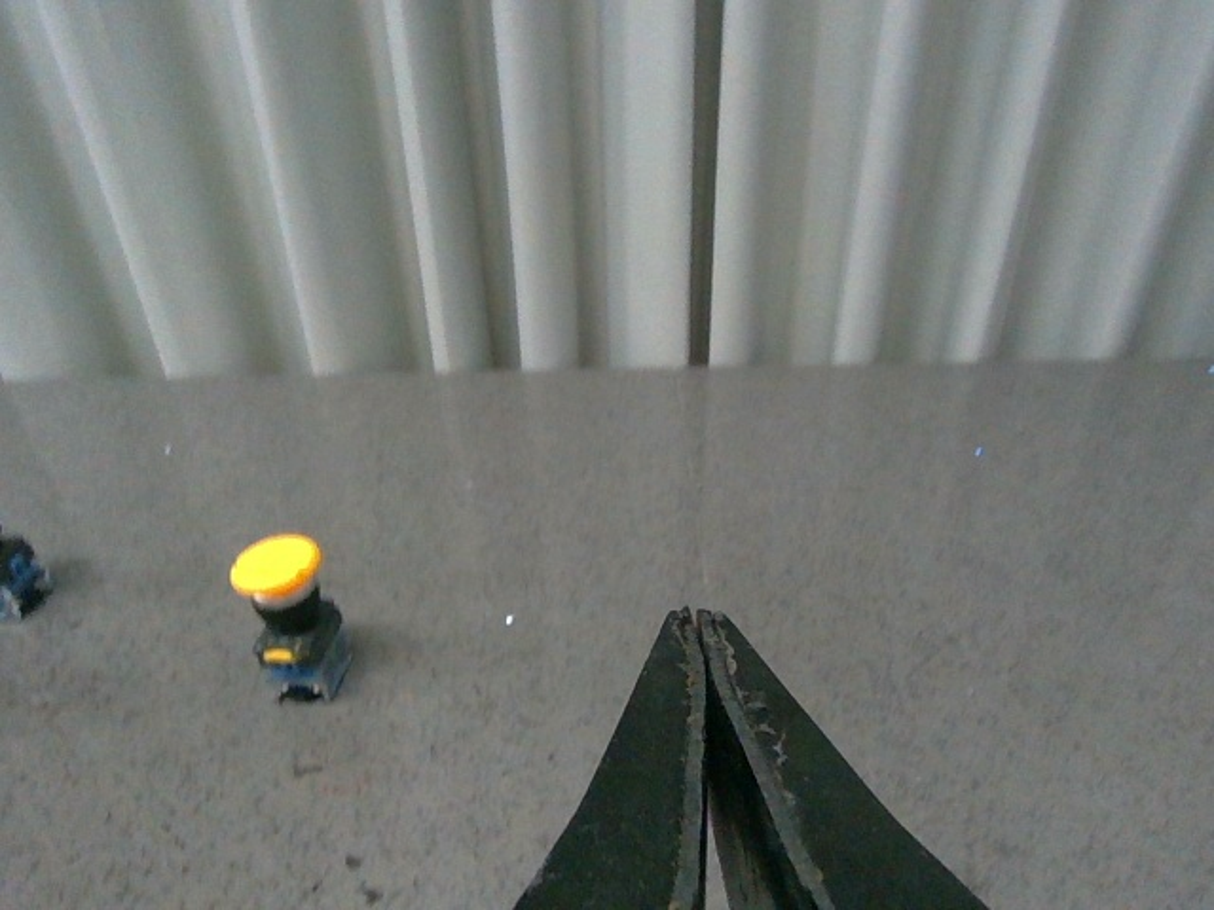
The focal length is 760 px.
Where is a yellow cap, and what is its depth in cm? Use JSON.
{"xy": [279, 564], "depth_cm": 33.6}
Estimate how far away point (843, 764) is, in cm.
7.0
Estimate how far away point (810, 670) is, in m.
0.38
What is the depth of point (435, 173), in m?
0.63
